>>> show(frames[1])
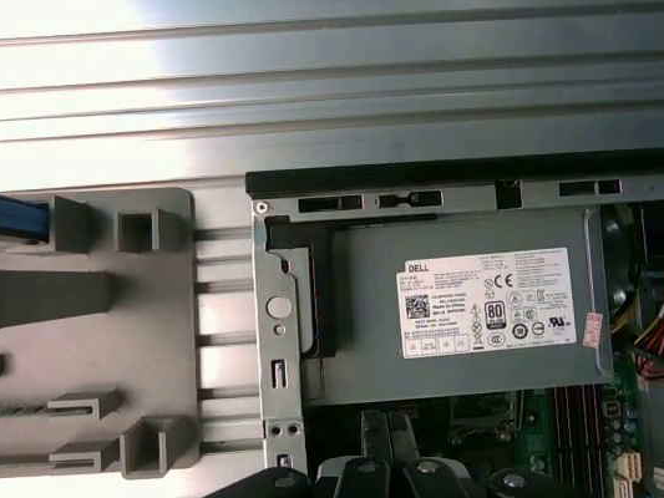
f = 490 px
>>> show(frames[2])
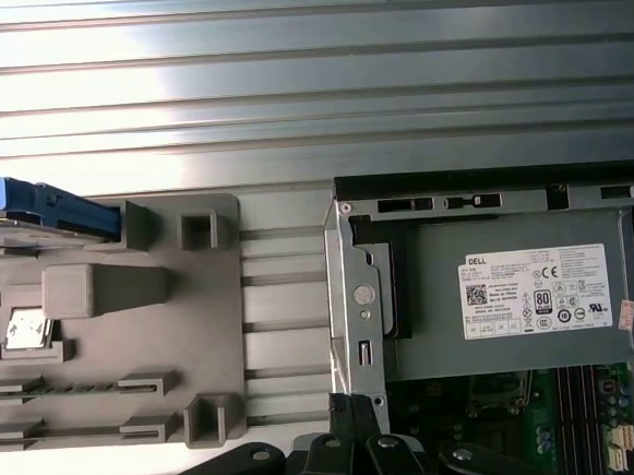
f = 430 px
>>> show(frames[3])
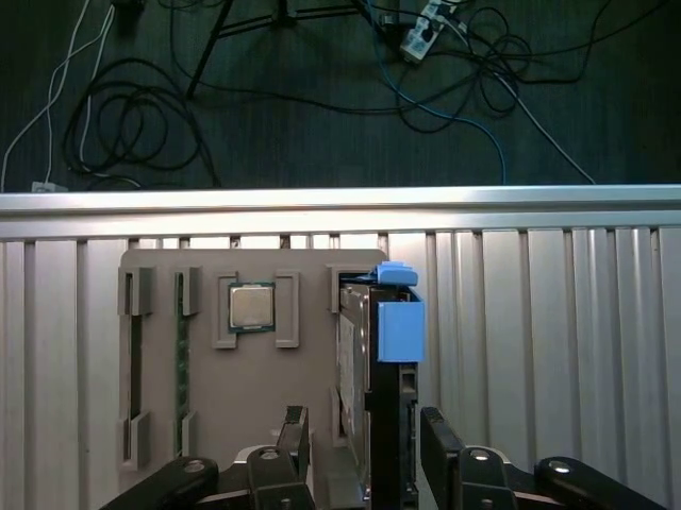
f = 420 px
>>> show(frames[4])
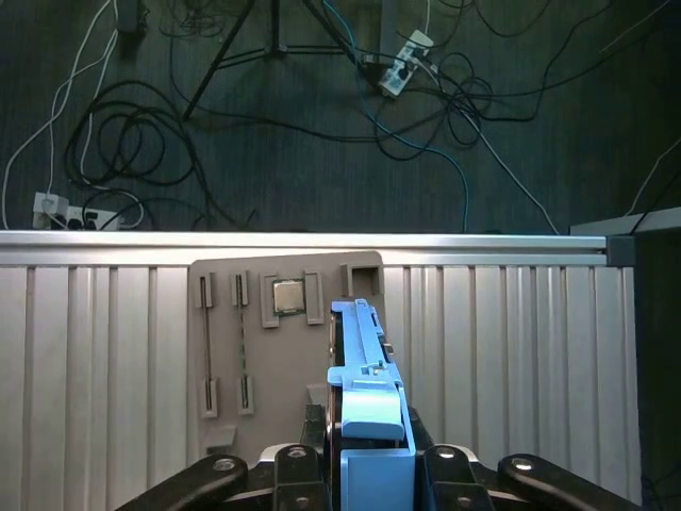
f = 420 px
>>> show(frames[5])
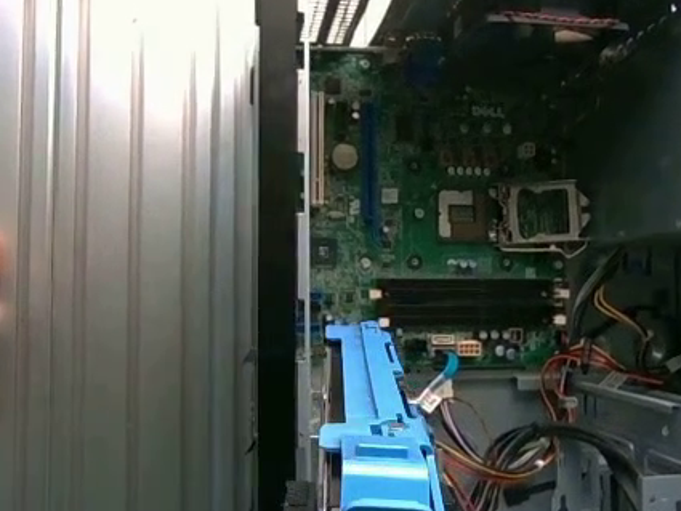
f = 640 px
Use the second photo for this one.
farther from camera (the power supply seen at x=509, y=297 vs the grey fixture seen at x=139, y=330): grey fixture
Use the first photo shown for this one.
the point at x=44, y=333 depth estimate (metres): 0.372
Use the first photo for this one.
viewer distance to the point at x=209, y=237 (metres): 0.377
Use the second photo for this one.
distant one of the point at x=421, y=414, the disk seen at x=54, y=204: point at x=421, y=414
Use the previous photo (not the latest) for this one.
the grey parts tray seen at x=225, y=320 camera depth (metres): 0.441
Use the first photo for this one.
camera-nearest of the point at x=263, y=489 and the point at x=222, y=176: point at x=263, y=489
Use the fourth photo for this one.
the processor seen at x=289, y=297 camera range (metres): 0.448
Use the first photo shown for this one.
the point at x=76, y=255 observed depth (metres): 0.371
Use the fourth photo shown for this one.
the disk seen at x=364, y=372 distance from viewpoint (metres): 0.134
